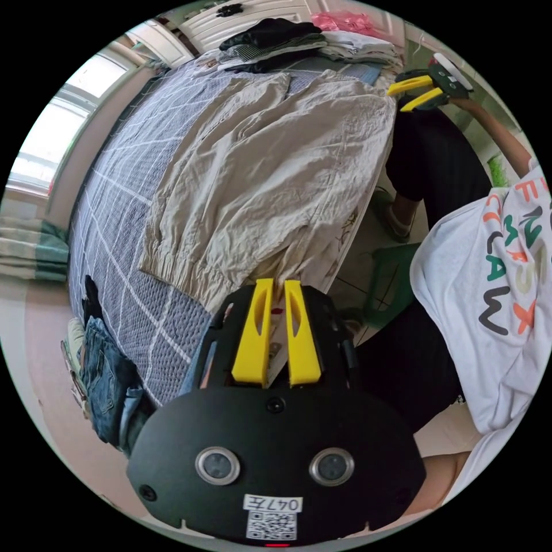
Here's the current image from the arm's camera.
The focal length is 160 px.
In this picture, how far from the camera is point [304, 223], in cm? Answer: 16.2
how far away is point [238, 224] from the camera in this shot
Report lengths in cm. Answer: 17.5
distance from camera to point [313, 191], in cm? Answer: 17.1
